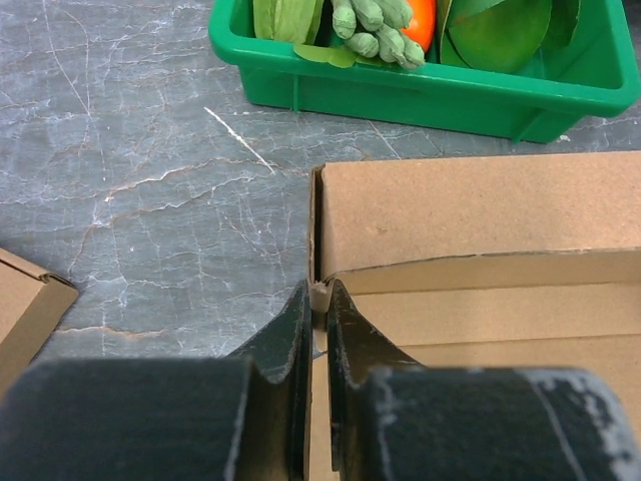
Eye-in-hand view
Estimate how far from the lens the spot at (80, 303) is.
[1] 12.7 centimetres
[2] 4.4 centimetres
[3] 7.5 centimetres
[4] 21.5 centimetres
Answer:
4
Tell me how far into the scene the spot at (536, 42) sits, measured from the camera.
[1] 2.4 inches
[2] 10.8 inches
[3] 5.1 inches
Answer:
2
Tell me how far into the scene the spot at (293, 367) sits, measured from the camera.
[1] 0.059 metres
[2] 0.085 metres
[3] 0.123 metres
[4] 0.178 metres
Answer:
2
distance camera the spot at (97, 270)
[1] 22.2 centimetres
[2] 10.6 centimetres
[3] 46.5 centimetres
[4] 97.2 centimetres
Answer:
1
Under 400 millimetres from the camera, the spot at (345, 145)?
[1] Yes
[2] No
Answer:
1
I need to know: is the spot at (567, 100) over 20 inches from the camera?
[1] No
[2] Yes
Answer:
1
